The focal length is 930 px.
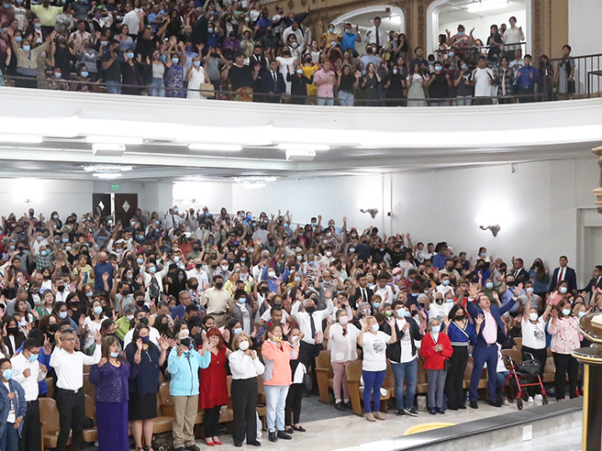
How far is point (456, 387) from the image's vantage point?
11851 mm

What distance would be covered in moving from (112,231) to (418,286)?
819 centimetres

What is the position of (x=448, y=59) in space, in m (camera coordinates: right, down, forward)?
(2.87, -3.23, 18.59)

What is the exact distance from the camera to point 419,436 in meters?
6.50

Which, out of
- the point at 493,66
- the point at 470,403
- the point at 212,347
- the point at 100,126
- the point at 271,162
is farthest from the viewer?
the point at 271,162

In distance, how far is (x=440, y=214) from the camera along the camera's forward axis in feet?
74.6

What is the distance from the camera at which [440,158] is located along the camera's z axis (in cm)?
2058

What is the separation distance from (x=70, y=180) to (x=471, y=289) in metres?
16.4

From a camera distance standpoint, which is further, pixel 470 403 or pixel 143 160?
pixel 143 160

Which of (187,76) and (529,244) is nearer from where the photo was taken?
(187,76)

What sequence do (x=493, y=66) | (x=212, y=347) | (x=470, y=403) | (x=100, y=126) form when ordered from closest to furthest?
1. (x=212, y=347)
2. (x=470, y=403)
3. (x=100, y=126)
4. (x=493, y=66)

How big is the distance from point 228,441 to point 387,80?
961 centimetres

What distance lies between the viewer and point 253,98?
16.5 metres

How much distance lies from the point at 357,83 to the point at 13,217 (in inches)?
353

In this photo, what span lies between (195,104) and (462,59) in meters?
5.87

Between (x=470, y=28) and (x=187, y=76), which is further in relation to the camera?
(x=470, y=28)

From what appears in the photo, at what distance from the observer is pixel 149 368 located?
926cm

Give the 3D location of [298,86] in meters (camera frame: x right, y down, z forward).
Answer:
(-0.05, -2.50, 17.09)

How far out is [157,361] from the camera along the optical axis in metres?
9.39

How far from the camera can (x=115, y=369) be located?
349 inches

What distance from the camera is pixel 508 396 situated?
12.5 metres

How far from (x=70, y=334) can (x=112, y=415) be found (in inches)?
36.5

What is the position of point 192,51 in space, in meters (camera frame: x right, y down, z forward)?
(-1.91, -3.01, 16.43)
